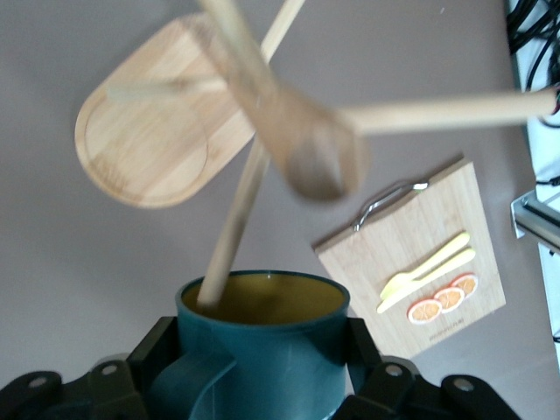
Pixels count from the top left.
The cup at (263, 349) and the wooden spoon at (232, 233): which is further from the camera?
It's the wooden spoon.

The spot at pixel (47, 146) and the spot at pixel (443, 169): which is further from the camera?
It's the spot at pixel (443, 169).

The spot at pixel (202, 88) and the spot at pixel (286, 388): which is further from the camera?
It's the spot at pixel (202, 88).

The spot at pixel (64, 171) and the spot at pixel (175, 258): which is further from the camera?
It's the spot at pixel (175, 258).

